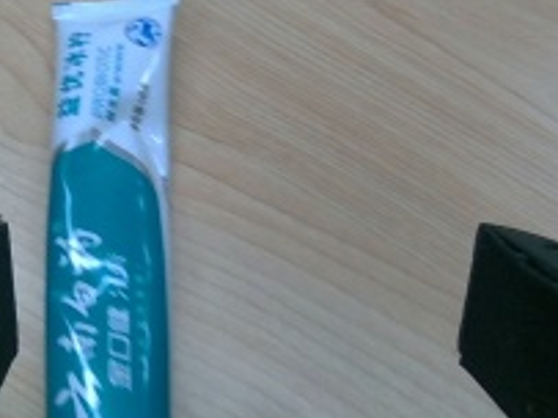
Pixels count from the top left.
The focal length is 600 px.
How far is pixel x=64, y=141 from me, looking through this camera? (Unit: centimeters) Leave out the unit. 16.8
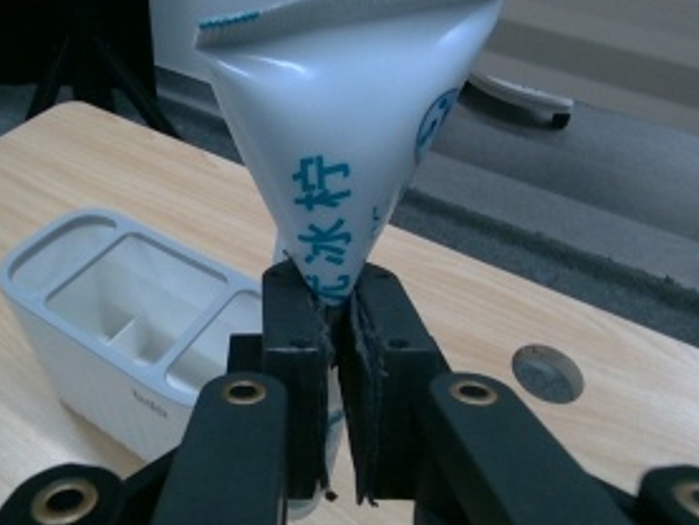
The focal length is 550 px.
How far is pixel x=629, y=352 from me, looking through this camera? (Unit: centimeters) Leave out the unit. 43.5
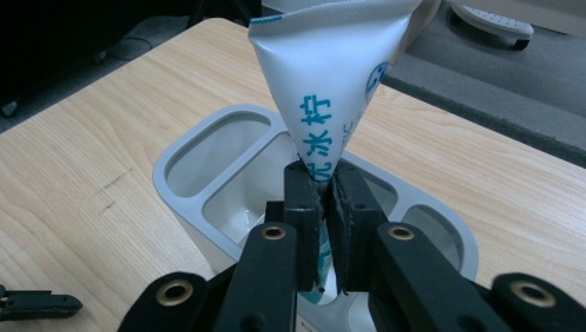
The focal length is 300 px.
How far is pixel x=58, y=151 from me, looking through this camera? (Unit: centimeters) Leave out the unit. 30.0
